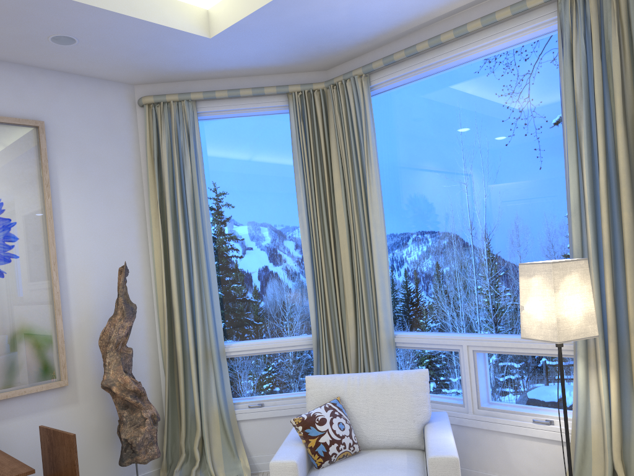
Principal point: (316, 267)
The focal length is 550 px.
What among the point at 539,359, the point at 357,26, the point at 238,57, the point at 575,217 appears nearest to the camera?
the point at 575,217

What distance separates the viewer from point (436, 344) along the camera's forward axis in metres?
3.07

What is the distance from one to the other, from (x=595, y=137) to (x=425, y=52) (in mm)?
1055

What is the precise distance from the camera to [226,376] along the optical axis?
3.46 metres

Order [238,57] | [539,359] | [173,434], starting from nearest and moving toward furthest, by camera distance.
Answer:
[539,359] → [238,57] → [173,434]

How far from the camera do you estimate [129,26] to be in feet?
8.68

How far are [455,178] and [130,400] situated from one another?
7.09ft

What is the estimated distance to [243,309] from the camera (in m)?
3.55

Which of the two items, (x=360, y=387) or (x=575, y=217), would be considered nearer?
(x=575, y=217)

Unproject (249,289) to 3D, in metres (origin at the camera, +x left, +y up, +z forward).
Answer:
(0.44, -0.14, 3.55)

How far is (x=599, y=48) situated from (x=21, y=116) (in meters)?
2.87

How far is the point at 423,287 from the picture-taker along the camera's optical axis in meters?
3.19

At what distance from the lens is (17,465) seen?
7.02 feet

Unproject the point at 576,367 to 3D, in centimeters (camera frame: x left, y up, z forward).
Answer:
(-119, -46, 252)

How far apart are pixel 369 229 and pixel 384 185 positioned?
0.94ft

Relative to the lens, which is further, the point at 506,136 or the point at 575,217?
the point at 506,136

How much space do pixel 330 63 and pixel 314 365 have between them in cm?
187

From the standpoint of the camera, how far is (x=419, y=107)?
3125mm

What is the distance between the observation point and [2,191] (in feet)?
9.42

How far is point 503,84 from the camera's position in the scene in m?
2.77

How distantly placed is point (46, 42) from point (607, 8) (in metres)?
2.60

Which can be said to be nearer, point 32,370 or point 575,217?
point 575,217

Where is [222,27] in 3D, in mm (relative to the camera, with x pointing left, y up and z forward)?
(480, 1219, 2788)
